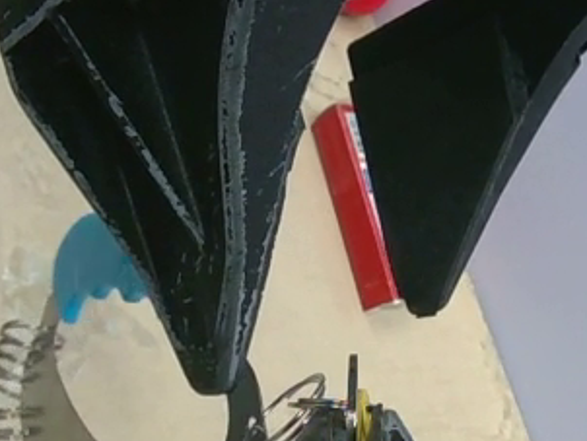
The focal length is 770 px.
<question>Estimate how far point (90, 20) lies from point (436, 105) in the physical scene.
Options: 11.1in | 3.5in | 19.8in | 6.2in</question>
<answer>3.5in</answer>
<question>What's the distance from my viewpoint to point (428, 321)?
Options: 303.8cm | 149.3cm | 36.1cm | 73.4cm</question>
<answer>73.4cm</answer>
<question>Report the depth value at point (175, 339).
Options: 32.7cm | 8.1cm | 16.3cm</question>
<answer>16.3cm</answer>
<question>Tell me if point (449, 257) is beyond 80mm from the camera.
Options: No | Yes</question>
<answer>Yes</answer>
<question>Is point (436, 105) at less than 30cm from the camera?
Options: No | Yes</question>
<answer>Yes</answer>
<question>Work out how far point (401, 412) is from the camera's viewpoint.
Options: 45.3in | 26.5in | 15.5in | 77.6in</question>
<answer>26.5in</answer>
